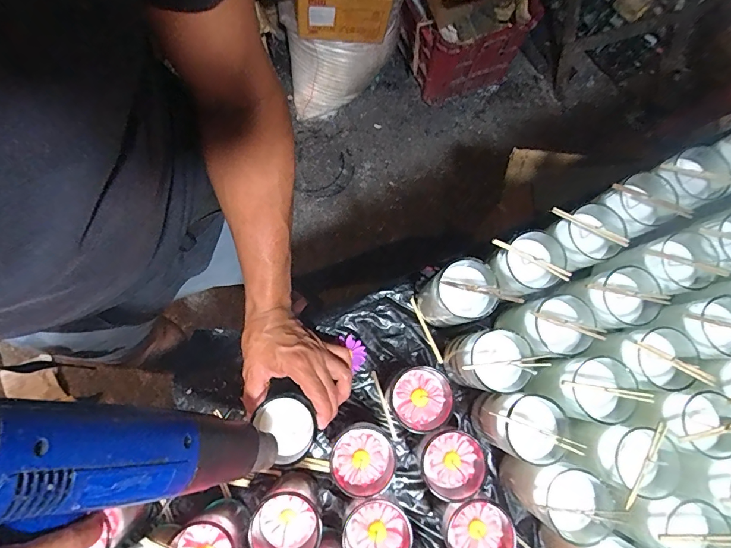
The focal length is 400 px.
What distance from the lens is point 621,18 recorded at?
4.477ft

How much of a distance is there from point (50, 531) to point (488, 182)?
4.305 feet

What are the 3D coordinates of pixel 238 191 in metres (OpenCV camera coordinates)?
(-0.127, -0.082, 0.404)

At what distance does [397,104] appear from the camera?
1.394m

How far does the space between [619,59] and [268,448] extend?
183.3 cm

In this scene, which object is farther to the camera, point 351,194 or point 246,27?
point 351,194

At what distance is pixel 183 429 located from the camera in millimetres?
318

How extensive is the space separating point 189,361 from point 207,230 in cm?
17.7

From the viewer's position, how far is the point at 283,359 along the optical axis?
17.17 inches

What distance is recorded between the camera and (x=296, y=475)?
0.496 meters

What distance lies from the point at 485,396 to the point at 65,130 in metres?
0.484

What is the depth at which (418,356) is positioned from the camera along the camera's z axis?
53.9 cm

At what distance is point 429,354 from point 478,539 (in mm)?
209

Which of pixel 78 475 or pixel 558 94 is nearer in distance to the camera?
pixel 78 475

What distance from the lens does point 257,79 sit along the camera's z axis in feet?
1.114

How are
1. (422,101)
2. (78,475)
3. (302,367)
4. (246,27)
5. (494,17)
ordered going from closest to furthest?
(78,475) < (246,27) < (302,367) < (494,17) < (422,101)

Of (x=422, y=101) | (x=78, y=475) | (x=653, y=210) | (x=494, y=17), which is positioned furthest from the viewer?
(x=422, y=101)

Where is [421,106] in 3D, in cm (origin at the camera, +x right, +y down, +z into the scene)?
(19.3, -57.6, 139.0)

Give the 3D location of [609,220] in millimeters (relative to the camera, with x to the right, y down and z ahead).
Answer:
(284, -63, 471)

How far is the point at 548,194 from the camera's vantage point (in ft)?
2.839

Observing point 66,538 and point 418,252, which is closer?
point 66,538

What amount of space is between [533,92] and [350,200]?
0.777m

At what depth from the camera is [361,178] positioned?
1.339 meters
